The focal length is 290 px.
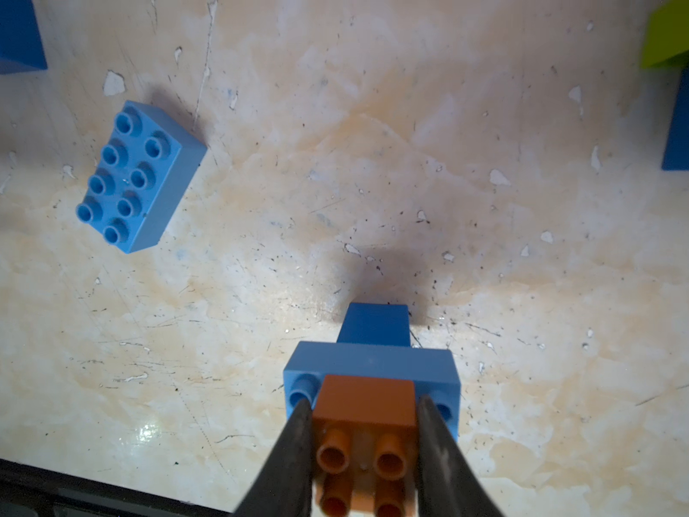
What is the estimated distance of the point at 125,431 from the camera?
21.6 centimetres

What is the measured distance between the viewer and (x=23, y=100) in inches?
6.55

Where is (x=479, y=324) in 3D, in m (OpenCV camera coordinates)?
(0.072, 0.032, 0.150)

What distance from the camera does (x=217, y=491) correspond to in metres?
0.215

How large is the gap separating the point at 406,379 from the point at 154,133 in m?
0.147

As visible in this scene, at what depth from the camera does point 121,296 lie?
0.188 metres

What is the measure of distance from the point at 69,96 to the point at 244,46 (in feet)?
0.339

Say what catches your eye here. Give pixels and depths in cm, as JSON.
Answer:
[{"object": "brown brick", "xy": [366, 443], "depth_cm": 8.5}, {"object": "blue brick", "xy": [376, 325], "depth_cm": 13.9}]

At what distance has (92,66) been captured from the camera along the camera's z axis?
0.506ft

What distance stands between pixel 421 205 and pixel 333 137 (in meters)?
0.053

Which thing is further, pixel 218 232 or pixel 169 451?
pixel 169 451

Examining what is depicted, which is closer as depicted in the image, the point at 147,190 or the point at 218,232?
the point at 147,190

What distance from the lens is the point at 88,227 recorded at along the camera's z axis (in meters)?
0.179

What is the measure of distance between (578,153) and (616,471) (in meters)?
0.165

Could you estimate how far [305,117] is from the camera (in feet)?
0.461

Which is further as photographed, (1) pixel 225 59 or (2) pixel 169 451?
(2) pixel 169 451

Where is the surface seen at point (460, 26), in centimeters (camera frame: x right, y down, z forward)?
(5.0, -9.3, 11.9)

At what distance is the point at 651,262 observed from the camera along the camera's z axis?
12.7 cm
